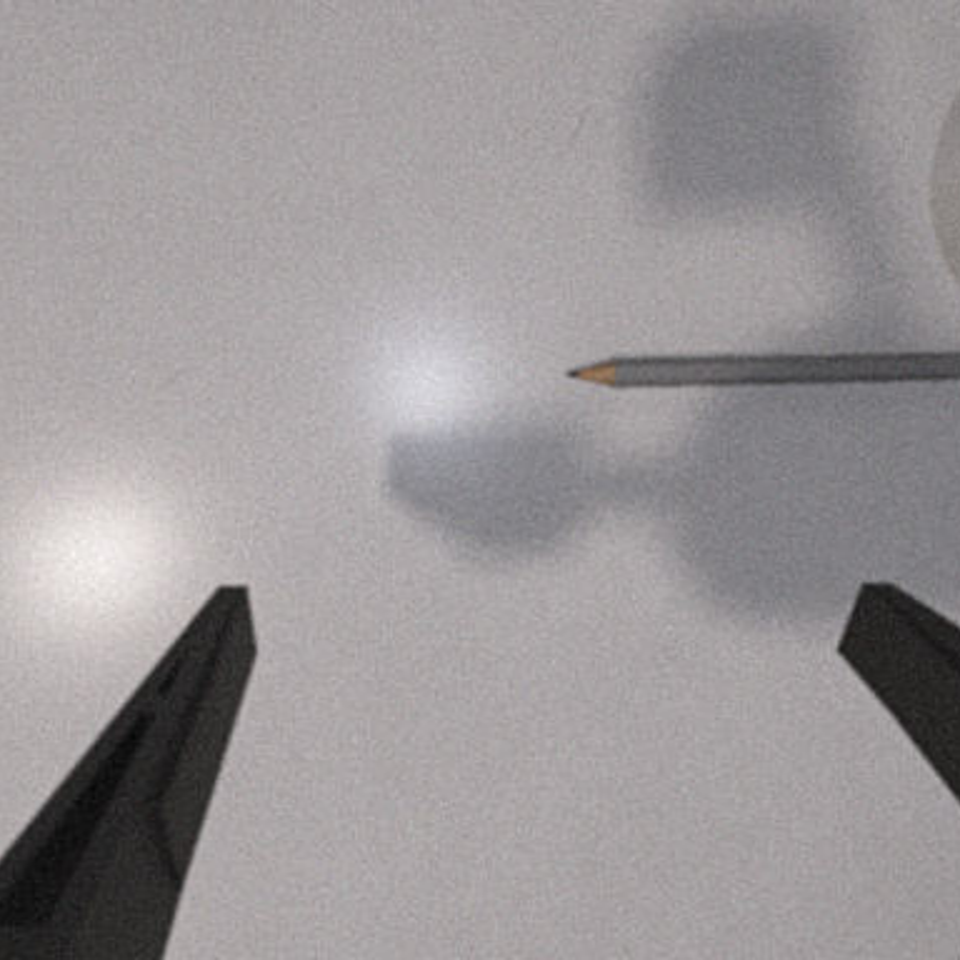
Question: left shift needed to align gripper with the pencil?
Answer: No

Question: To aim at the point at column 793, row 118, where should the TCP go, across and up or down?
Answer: Move the gripper 8cm to the right and 8cm up.

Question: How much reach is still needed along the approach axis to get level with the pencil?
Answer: That'd be 9cm.

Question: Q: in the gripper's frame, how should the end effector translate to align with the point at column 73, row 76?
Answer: 11cm to the left and 9cm up, then it's aligned.

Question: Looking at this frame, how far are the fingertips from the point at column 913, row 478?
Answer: Approximately 16cm.

